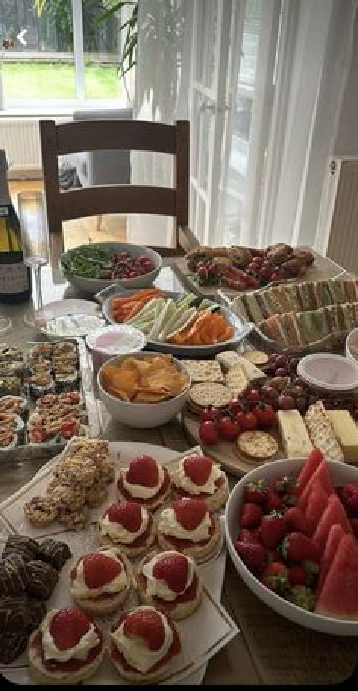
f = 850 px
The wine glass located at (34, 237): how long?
26 centimetres
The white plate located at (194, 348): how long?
27 centimetres
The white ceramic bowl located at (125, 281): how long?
20 centimetres
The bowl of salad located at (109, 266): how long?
22 centimetres
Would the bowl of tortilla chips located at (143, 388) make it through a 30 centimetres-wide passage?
Yes
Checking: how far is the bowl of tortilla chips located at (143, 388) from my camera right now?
140 centimetres
